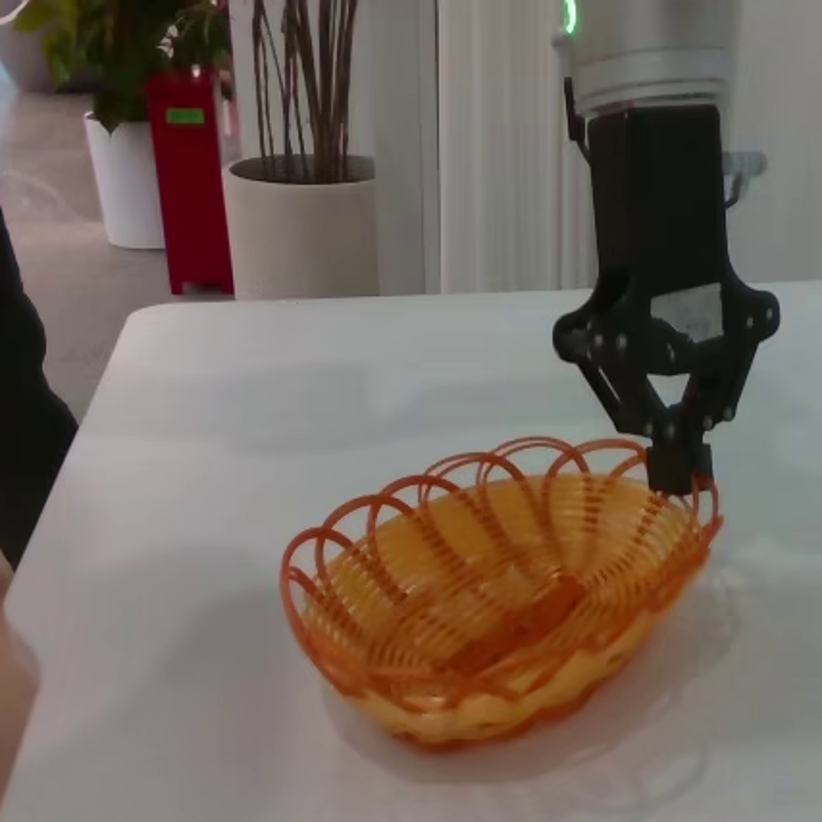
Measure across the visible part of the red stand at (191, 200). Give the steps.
Physical span ≈ 54.9 cm
Opposite edges: (180, 73), (199, 283)
Apparent span = √((199 − 180)² + (283 − 73)²) = 211 px
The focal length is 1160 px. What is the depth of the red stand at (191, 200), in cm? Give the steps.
Distance from the camera = focal length × physical span ÷ apparent span = 1160 × 54.9 ÷ 211 = 301.8 cm
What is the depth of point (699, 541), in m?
0.424
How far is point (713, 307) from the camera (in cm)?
42.6
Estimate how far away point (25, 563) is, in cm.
47.8
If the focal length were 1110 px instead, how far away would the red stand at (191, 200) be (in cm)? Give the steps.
Distance from the camera = focal length × physical span ÷ apparent span = 1110 × 54.9 ÷ 211 = 288.8 cm
